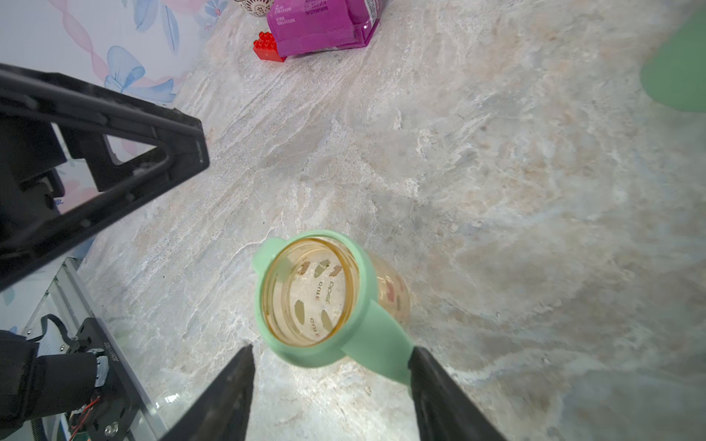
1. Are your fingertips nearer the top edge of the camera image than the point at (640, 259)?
no
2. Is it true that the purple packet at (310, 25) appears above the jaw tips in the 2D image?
yes
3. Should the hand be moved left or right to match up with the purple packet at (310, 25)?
left
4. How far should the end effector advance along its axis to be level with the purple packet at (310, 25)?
approximately 31.4 centimetres
